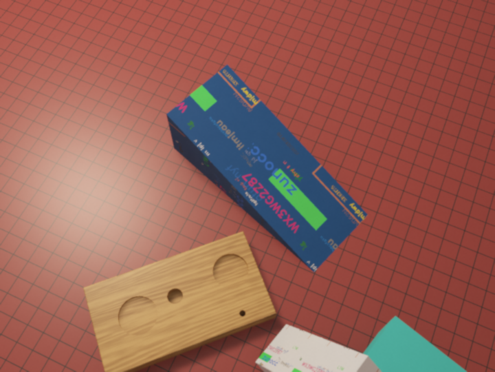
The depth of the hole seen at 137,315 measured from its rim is 0.3 cm.
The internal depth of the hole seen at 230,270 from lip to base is 0.4 cm.
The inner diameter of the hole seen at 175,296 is 1.4 cm.
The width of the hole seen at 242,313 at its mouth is 0.5 cm.
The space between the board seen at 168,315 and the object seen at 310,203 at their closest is 2.0 cm.
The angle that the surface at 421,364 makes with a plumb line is 90 degrees.
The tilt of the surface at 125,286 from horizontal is 0 degrees.
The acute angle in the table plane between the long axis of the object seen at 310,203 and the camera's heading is 46 degrees.
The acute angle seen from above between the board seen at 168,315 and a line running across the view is 21 degrees.
